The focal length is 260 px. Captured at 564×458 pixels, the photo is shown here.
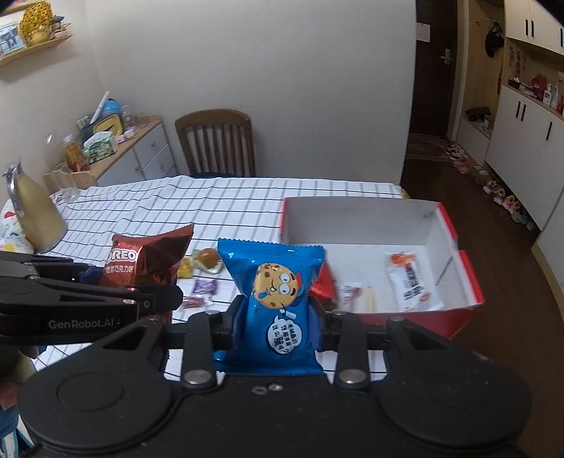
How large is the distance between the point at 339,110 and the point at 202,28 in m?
0.748

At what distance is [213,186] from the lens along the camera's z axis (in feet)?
2.162

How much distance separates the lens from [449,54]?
5.624ft

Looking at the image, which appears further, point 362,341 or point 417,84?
point 417,84

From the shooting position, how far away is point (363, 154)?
123.2 cm

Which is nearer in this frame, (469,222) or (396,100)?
(396,100)

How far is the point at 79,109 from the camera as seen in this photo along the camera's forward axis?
906mm

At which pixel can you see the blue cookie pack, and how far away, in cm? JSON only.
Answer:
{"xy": [277, 299], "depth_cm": 11.5}

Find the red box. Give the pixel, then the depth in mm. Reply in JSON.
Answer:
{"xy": [472, 282], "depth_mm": 270}

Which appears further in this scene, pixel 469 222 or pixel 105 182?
pixel 469 222

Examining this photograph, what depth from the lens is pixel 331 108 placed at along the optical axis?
42.77 inches

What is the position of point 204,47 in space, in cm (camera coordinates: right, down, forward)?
(-32.8, -87.3, 91.6)

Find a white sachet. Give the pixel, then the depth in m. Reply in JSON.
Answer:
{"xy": [410, 282], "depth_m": 0.361}

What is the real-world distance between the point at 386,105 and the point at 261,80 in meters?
0.585

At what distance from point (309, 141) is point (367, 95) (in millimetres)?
370

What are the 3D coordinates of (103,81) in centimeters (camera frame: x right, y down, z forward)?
(-94.2, -86.7, 99.9)

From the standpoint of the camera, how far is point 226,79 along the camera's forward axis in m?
1.031

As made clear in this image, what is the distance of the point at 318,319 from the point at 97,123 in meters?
1.284

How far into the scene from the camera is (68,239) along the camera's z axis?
57.8 cm

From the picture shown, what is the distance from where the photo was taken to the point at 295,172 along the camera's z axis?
4.449 feet

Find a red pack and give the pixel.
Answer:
(323, 283)
